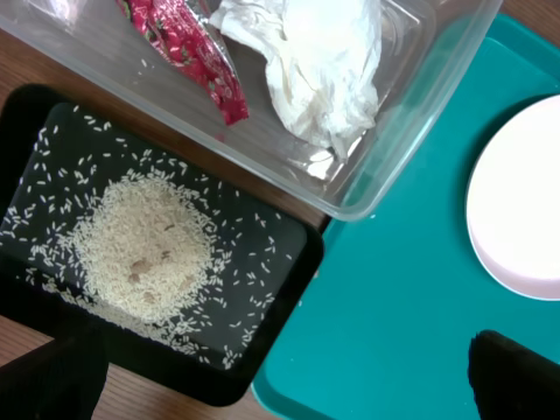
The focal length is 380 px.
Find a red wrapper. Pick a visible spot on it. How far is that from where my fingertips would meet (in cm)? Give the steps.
Where the fingertips would meet: at (287, 345), depth ≈ 9.5 cm
Red wrapper: at (170, 21), depth ≈ 27.7 cm
Forward = object depth - fingertip depth = 27.7 - 9.5 = 18.2 cm
Right of the fingertips ≈ -8.7 cm
Down from the fingertips ≈ -17.4 cm
Distance = √(forward² + right² + down²) = √(18.2² + (-8.7)² + (-17.4)²) = 26.6 cm
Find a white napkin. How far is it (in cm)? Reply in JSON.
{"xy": [314, 36], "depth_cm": 28.0}
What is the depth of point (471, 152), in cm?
34.3
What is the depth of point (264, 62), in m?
0.32
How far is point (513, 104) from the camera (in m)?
0.34
